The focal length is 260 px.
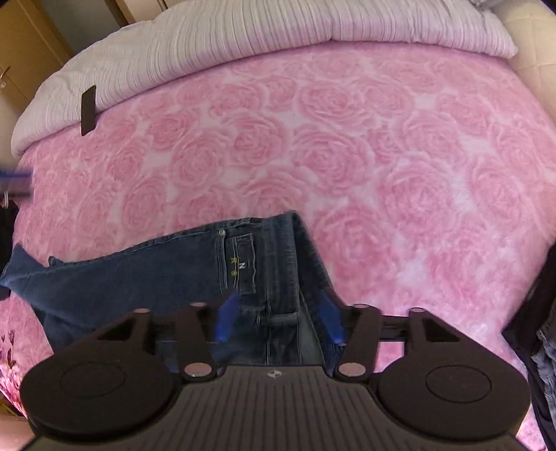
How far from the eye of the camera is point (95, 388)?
4.3 cm

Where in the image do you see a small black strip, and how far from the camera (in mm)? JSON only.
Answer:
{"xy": [89, 110], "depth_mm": 590}

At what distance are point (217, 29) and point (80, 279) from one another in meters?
0.64

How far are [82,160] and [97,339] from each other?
72.4 cm

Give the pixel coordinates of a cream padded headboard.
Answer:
(535, 59)

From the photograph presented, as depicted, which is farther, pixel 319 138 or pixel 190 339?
pixel 319 138

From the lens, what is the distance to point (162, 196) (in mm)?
404

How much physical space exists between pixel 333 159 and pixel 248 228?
164mm

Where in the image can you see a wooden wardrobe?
[28, 56]

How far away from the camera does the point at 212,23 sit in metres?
0.48

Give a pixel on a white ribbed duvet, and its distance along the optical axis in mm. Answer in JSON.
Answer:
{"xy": [264, 35], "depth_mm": 484}

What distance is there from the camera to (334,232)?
329mm

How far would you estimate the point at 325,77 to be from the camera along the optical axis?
460mm

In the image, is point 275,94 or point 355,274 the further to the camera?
point 275,94

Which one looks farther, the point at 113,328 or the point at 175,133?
the point at 175,133

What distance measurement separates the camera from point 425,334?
0.255 ft

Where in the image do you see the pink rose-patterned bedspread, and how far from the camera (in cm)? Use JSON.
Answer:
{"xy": [348, 146], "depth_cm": 38.0}

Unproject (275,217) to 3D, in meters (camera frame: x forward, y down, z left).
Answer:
(0.339, -0.027, 0.006)

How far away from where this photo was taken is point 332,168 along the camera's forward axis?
1.205 feet

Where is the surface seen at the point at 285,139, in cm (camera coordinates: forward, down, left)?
(40.4, -16.1, -1.1)

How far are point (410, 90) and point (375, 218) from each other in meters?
0.31

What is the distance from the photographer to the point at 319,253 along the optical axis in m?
0.32
